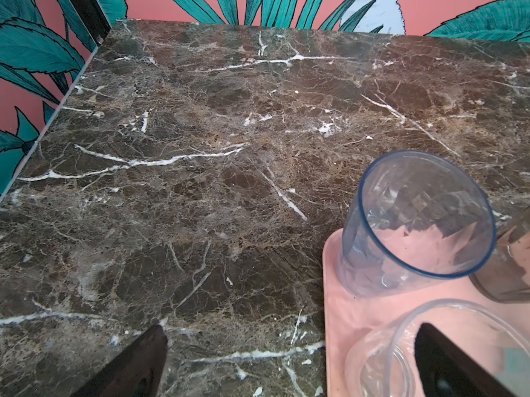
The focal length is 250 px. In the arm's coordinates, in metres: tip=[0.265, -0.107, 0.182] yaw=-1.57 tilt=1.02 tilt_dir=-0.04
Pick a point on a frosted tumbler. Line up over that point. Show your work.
Frosted tumbler: at (439, 202)
Spot straight below the gripper: (275, 351)
Error right in the picture ≈ 0.114 m
Error up in the picture ≈ 0.083 m
Picture right, in the arm's axes = (cos(yaw), sin(yaw)) = (cos(-1.57), sin(-1.57)) = (0.001, -1.000)
Picture up, in the arm's axes = (-sin(yaw), cos(yaw)) = (1.000, 0.001)
Move = error right × picture right + error up × picture up = 0.114 × (0.001, -1.000) + 0.083 × (1.000, 0.001) = (0.083, -0.114) m
New position = tip + move = (0.265, -0.107) + (0.083, -0.114) = (0.348, -0.221) m
Distance to move = √(0.083² + (-0.114)²) = 0.141 m
Lined up already (within 0.02 m)? 0.141 ≥ 0.02, so no
